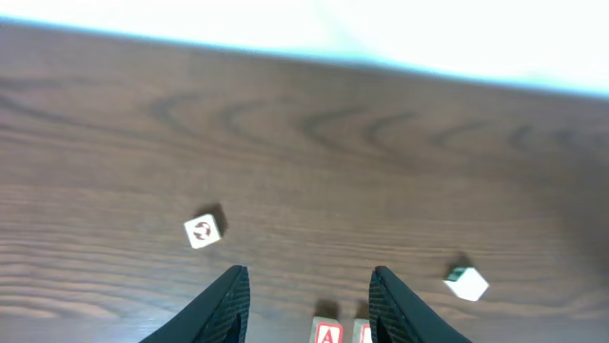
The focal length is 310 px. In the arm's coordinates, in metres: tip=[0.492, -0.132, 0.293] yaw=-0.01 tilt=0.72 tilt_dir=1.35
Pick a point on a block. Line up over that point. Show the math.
Block: at (466, 282)
Where the gripper would land: (261, 258)
Gap right in the picture: about 0.257 m
Gap up in the picture: about -0.028 m
Picture right, in the arm's axes = (cos(yaw), sin(yaw)) = (cos(-0.01), sin(-0.01)) = (1.000, -0.010)
Picture up, in the arm's axes = (-sin(yaw), cos(yaw)) = (0.010, 1.000)
Move = gap right * picture right + gap up * picture up = 0.257 * (1.000, -0.010) + (-0.028) * (0.010, 1.000) = (0.257, -0.031) m
New position = tip + move = (0.492, -0.132) + (0.257, -0.031) = (0.749, -0.163) m
Distance to move = sqrt(0.257^2 + (-0.031)^2) = 0.259 m
Already lined up (within 0.02 m)? 0.259 >= 0.02, so no
